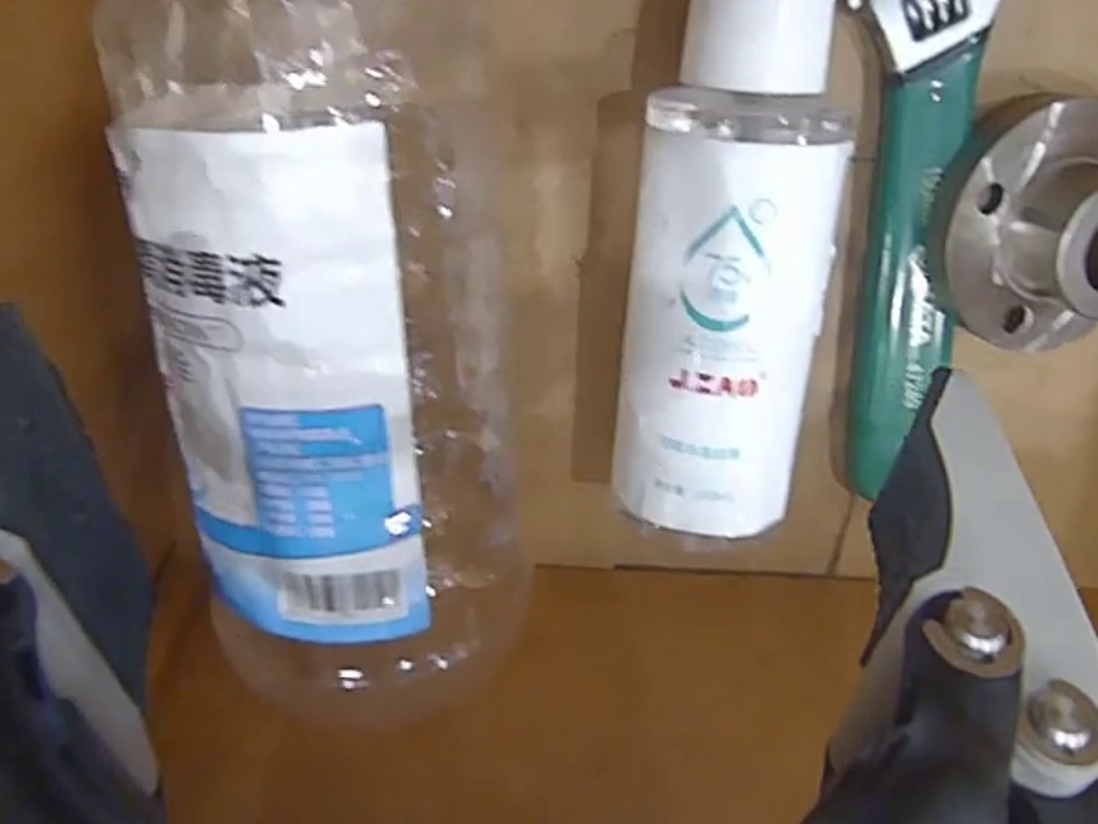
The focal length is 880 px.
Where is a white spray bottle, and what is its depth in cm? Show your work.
Location: (746, 153)
Opposite edges: (642, 171), (841, 190)
Apparent size = √((841 - 642)² + (190 - 171)²) = 200 px
Actual size ≈ 3.9 cm
Depth = focal length · actual size / apparent size = 880 · 3.9 / 200 = 17.2 cm
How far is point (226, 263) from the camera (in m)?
0.133
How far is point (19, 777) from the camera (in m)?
0.066
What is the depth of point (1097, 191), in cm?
17.3
